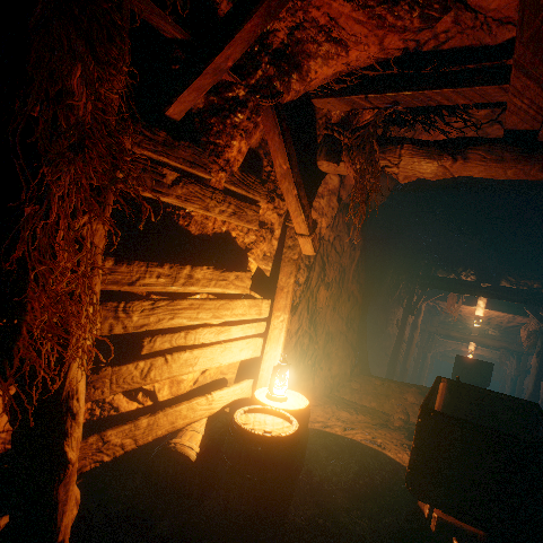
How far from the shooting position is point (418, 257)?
11464 millimetres

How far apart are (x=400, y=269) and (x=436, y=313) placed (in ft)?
23.2

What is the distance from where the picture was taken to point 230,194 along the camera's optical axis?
3.50 meters

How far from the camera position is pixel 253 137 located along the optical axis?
340 cm

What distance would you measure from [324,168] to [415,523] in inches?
144

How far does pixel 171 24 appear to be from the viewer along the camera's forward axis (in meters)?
2.37

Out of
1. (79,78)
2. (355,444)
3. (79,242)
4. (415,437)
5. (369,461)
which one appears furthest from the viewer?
(355,444)

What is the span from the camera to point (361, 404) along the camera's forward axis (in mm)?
6917

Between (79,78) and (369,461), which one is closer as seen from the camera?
(79,78)

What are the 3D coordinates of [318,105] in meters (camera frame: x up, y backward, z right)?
(1.69, -3.81, 0.49)

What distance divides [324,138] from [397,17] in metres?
1.44

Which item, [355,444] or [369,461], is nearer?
[369,461]

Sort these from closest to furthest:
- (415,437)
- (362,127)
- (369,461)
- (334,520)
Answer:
(415,437)
(334,520)
(362,127)
(369,461)

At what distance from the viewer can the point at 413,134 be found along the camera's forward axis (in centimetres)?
468

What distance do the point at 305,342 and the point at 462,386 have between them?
3.07 m

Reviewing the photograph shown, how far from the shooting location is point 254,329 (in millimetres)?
4267

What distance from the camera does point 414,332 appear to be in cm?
1398

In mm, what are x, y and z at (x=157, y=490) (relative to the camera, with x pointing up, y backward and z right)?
(-2046, -3268, -1061)

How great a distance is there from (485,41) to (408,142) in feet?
3.25

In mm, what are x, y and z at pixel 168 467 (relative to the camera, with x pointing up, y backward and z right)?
(-1812, -3238, -944)

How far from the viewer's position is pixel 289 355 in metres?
6.42

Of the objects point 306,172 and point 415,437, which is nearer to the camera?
point 415,437

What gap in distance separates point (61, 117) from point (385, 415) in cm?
669
